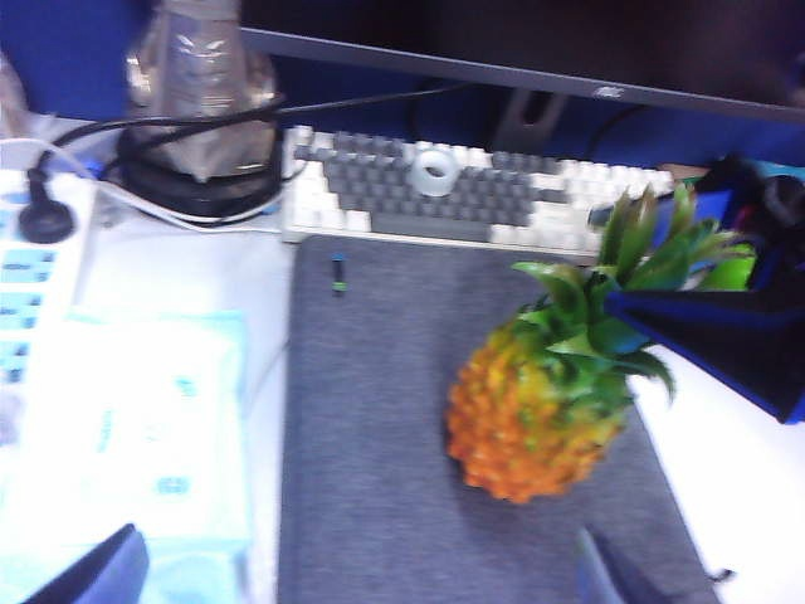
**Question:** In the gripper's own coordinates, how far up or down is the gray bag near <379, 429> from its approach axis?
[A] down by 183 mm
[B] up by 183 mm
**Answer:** [A] down by 183 mm

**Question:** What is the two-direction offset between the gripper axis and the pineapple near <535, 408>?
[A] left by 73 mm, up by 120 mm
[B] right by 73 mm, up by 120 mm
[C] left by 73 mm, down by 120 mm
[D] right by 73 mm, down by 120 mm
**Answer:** [D] right by 73 mm, down by 120 mm

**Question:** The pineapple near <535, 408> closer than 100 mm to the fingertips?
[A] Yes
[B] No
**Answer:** [B] No

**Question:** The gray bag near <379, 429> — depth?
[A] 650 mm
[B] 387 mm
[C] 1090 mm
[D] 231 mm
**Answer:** [B] 387 mm

